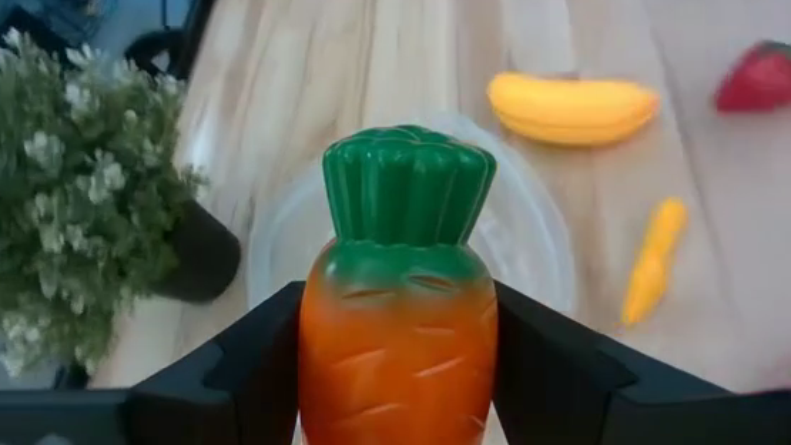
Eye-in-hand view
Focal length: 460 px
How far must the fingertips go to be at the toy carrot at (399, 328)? 3.2 cm.
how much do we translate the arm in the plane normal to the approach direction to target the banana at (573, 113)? 11.8 cm to the right; 2.3 cm up.
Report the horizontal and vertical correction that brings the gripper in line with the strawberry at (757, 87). 19.3 cm to the right; 3.9 cm up.
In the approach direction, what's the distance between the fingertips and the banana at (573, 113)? 16.8 cm.
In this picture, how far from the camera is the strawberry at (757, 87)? 22.5 cm.
